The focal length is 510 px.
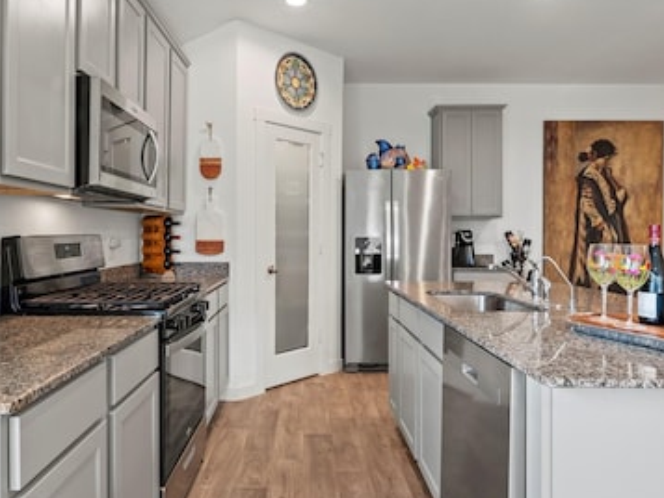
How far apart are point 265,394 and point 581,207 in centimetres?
373

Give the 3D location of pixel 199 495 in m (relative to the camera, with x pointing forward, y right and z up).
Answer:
(2.20, -0.59, -1.08)

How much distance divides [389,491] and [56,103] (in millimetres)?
2076

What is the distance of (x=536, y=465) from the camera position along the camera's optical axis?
1.18m

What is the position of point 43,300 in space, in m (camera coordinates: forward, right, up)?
(1.80, -1.08, -0.19)

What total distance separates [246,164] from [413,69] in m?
2.12

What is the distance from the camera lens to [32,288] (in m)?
1.85

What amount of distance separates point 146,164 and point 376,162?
2603 millimetres

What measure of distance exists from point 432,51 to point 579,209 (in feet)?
7.59

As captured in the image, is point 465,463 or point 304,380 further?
point 304,380

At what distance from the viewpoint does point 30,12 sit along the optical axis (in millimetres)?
1408

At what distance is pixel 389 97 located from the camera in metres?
5.20

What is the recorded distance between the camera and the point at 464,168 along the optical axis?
504 centimetres

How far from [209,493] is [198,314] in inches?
30.9

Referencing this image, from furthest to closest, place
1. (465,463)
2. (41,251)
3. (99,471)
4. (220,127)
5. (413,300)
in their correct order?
(220,127)
(413,300)
(41,251)
(465,463)
(99,471)

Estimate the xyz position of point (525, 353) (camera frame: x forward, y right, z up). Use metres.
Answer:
(1.28, 0.46, -0.25)

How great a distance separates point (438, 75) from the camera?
4964 millimetres

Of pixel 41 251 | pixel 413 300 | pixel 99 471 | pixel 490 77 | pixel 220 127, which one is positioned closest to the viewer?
pixel 99 471

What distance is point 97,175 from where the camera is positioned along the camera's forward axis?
1790 mm

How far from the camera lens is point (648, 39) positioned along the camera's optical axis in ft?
13.8

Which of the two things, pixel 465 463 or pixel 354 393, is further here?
pixel 354 393

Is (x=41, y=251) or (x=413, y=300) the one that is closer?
(x=41, y=251)

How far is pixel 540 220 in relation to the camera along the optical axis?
5338 millimetres
